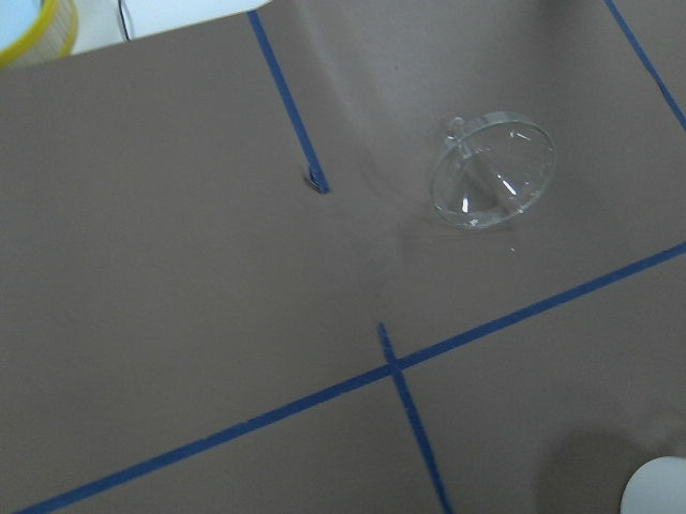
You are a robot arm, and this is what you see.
From the viewpoint of this photo, the point at [461, 146] is 0.500 m away.
From where the picture was taken, the point at [339, 463] is about 0.410 m away.
The distance from the camera to the point at [49, 302] is 0.422 m.
The point at [185, 427] sits 0.406 m from the camera.
The camera is separated from the point at [17, 450] by 0.390 m.
